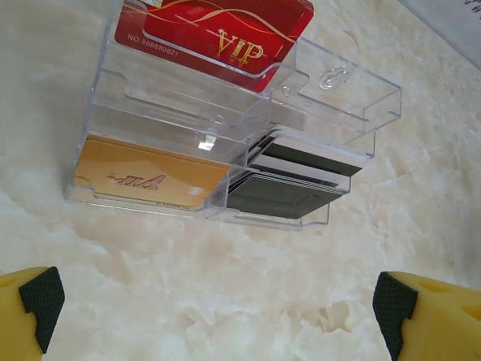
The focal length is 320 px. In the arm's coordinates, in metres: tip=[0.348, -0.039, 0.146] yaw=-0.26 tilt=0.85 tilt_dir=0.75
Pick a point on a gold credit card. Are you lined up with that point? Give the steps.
Gold credit card: pixel (119, 169)
Where the gripper would land if lowered vertically: (110, 262)
Offset right in the image ≈ -0.008 m, ignoring height (the point only appears right of the landing spot because of the viewpoint)
Offset up in the image ≈ 0.053 m
Image right, in the arm's axes = (cos(yaw), sin(yaw)) = (cos(-0.26), sin(-0.26)) = (0.966, -0.257)
Image up, in the arm's axes = (-sin(yaw), cos(yaw)) = (0.257, 0.966)
Move = offset right × image right + offset up × image up = -0.008 × (0.966, -0.257) + 0.053 × (0.257, 0.966) = (0.006, 0.053) m
Goal = tip + move = (0.348, -0.039) + (0.006, 0.053) = (0.354, 0.014) m
Distance to move = √(0.006² + 0.053²) = 0.053 m
Lined up (within 0.02 m)? 0.053 ≥ 0.02, so no
